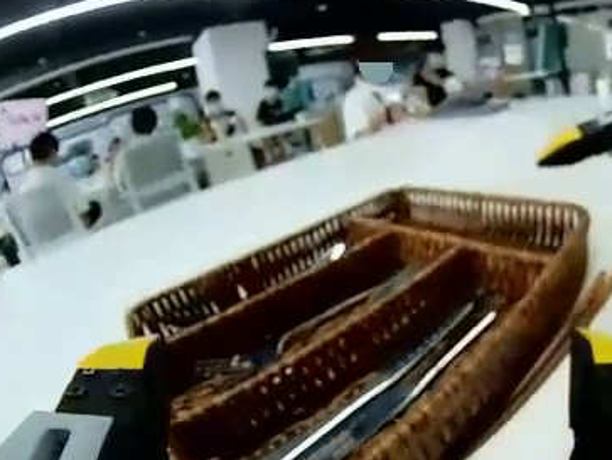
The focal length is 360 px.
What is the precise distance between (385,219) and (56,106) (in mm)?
4786

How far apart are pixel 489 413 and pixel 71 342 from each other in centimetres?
42.8

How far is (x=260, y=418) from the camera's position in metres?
0.195

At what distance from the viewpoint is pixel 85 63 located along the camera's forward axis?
331.9cm

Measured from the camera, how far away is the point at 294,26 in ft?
12.710

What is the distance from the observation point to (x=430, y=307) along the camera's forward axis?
259 mm

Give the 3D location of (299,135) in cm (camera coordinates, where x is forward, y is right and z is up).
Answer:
(309.6, -6.7, 83.1)

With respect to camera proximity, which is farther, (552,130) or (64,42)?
(64,42)

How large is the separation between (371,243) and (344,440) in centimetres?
19.1

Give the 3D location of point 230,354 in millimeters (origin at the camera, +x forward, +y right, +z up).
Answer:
(272, -62, -100)

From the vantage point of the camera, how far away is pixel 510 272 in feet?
0.757

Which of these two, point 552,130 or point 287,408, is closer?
point 287,408

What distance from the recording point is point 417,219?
0.421 meters

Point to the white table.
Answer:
(49, 315)

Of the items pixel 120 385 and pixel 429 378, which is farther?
pixel 429 378

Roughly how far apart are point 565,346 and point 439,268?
11.4 centimetres

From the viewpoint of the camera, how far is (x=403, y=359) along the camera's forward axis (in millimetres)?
227

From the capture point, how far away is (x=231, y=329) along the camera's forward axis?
0.893 feet
